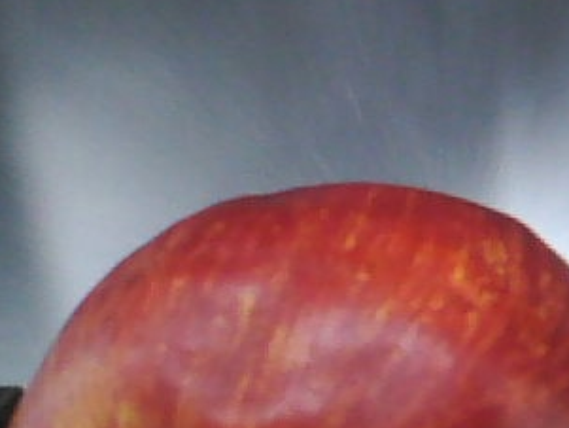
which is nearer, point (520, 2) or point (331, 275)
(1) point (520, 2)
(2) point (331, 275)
(2) point (331, 275)

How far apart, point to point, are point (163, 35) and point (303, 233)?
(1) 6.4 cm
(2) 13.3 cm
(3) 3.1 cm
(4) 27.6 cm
(2) 13.3 cm

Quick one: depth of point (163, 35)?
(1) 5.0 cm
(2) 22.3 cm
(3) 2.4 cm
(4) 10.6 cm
(2) 22.3 cm

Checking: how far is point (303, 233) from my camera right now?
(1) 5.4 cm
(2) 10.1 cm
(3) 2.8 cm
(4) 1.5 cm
(2) 10.1 cm

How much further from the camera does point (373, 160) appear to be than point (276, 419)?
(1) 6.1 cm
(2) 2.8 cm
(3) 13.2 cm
(3) 13.2 cm

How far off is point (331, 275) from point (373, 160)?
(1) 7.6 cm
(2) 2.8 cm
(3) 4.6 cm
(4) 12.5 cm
(4) 12.5 cm

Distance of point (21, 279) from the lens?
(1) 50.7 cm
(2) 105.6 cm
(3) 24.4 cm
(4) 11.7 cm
(3) 24.4 cm

